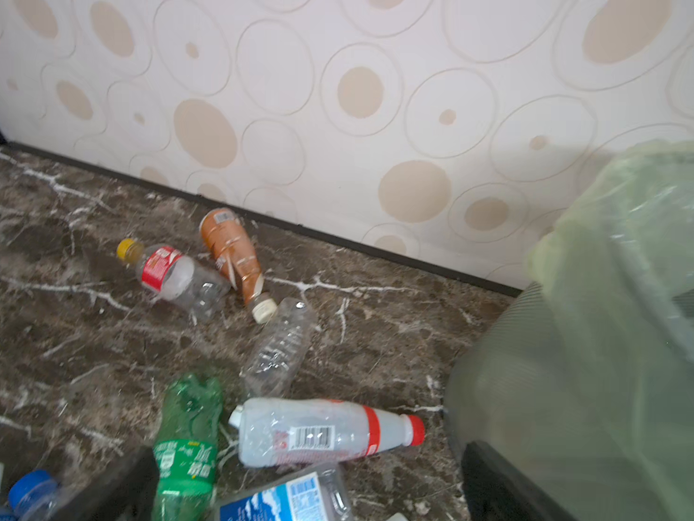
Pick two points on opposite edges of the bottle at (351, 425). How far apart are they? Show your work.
True size ≈ 20.3 cm
Endpoints: (238, 434), (421, 420)
Size in pixels = sqrt((421 - 238)^2 + (434 - 420)^2) = 184 px
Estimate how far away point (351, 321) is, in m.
0.454
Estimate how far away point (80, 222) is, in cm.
49.8
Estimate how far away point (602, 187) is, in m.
0.208
